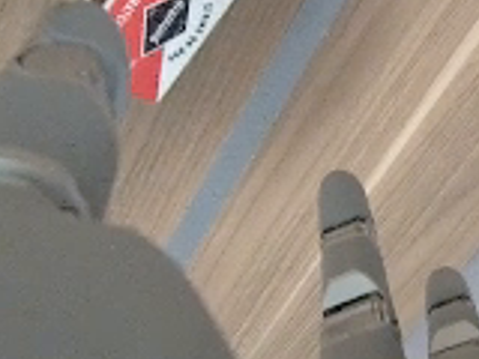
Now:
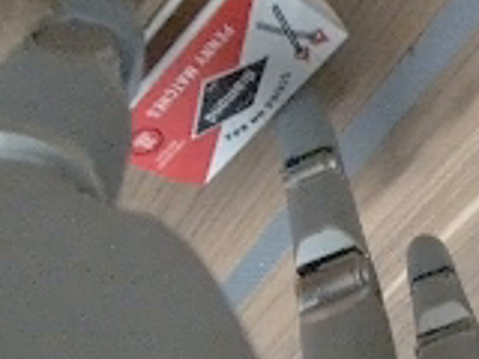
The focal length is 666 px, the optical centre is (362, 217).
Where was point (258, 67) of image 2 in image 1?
out of view
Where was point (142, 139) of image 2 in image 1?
hidden
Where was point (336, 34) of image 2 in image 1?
out of view
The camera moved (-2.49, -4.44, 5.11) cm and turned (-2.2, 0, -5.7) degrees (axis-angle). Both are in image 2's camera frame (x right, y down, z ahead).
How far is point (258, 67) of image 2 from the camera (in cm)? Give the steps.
In image 1: out of view, so can't triangulate
Estimated depth: about 15.5 cm
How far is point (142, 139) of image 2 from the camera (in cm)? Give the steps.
In image 1: hidden, so can't triangulate
Estimated depth: about 15.2 cm
